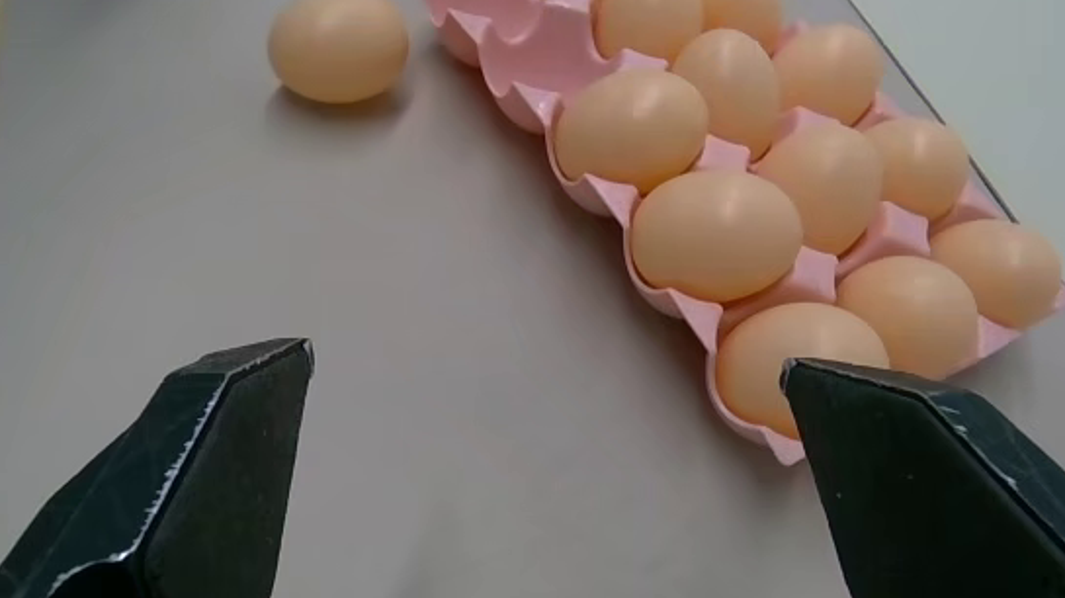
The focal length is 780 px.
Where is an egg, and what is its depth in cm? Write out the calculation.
Pixel: (792, 331)
Edge pixels: (730, 411), (851, 314)
Size in pixels = √((851 − 730)² + (411 − 314)²) = 155 px
Actual size ≈ 4.4 cm
Depth = focal length × actual size / size in pixels = 780 × 4.4 / 155 = 22.1 cm
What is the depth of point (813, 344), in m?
0.209
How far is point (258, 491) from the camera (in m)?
0.081
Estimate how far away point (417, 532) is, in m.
0.194
